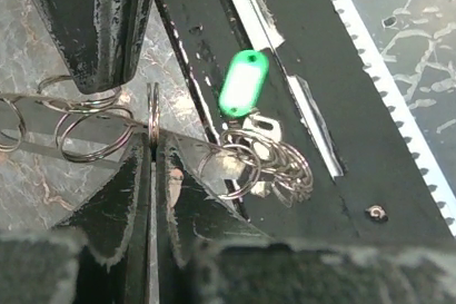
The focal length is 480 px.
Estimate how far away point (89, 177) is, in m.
0.312
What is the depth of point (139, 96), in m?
0.328
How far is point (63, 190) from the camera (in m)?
0.310
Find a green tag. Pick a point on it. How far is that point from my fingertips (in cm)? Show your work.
Where the fingertips would meet: pixel (154, 145), depth ≈ 14.9 cm
Green tag: pixel (246, 72), depth ≈ 32.3 cm
Ahead = object depth - fingertip depth = 32.3 - 14.9 = 17.4 cm
Right of the fingertips ≈ 5.9 cm
Down from the fingertips ≈ -2.7 cm
Total distance = √(ahead² + right² + down²) = √(17.4² + 5.9² + (-2.7)²) = 18.6 cm
